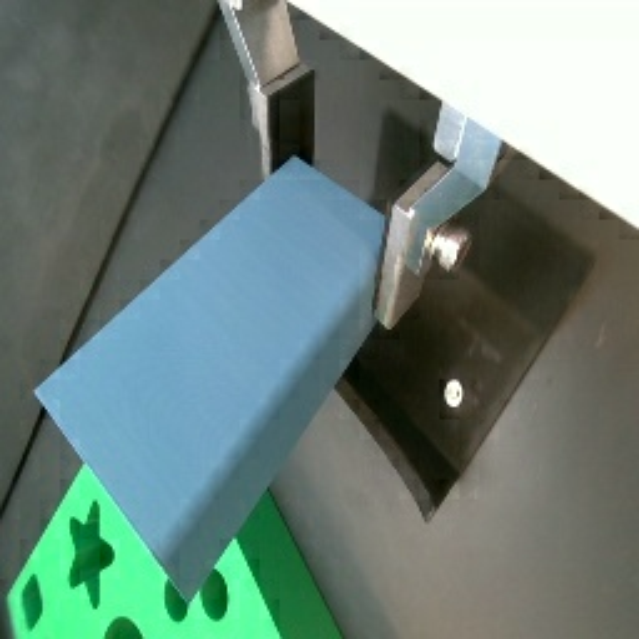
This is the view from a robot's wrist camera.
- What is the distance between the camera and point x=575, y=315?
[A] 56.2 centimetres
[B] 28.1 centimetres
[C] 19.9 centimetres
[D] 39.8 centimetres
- C
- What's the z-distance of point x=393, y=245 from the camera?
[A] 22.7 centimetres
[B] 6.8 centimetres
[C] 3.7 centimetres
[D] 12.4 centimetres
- D
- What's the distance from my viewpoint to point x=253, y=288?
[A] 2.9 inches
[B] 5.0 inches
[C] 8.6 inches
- B
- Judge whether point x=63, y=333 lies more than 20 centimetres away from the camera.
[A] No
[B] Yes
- B
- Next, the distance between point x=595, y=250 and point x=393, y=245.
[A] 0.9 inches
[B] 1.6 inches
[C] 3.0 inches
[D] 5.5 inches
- D
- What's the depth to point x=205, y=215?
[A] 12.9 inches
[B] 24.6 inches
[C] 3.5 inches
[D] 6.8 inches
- A
